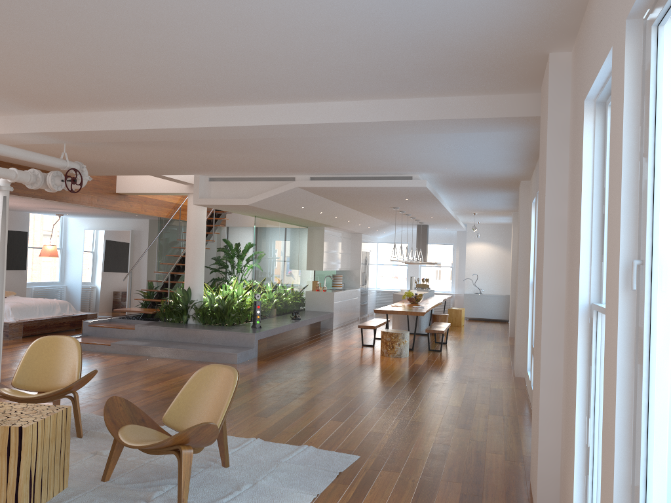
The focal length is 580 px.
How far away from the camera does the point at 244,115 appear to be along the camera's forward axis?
494 centimetres

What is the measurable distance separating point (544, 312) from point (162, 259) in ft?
31.9

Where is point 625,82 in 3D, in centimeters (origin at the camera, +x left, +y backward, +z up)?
(-96, -191, 56)

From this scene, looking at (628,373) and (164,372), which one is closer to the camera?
(628,373)

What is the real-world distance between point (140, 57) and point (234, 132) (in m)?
1.46

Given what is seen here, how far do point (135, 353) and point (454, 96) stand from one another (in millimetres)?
6333

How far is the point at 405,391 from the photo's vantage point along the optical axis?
22.3ft

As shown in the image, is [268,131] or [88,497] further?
[268,131]

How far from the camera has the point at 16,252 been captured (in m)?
12.6

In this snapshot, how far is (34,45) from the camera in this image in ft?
12.0

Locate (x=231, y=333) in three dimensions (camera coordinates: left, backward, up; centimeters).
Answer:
(159, -889, -125)

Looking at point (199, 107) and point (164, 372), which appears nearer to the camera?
point (199, 107)

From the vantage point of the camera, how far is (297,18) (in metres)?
3.12

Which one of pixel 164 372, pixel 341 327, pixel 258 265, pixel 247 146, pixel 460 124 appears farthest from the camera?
pixel 341 327

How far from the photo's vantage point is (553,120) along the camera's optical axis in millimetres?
3476

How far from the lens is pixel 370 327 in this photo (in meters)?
10.2

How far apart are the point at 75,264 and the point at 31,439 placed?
11.9 m

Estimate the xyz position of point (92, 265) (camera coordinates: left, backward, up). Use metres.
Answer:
(5.86, -14.00, -0.34)

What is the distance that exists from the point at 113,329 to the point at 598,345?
27.4 feet

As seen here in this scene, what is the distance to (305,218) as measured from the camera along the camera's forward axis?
1072cm

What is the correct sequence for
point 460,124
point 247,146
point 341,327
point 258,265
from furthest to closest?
1. point 341,327
2. point 258,265
3. point 247,146
4. point 460,124

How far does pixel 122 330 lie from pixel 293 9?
7.60m

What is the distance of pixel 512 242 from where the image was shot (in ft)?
41.2
